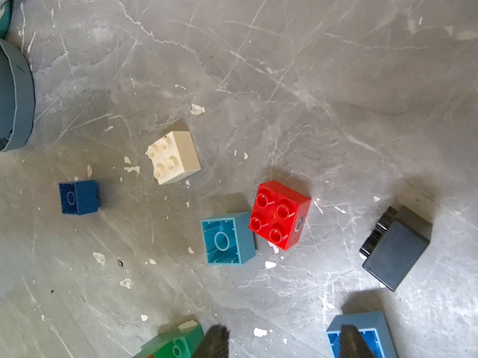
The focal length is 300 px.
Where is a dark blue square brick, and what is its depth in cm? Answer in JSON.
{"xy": [80, 198], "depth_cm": 30.3}
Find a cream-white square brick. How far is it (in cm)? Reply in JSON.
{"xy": [174, 158], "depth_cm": 23.5}
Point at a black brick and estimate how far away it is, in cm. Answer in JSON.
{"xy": [398, 247], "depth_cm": 15.0}
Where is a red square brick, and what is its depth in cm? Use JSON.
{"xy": [279, 214], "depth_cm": 19.4}
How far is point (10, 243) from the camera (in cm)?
43.4
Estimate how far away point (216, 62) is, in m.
0.236
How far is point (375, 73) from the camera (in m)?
0.181
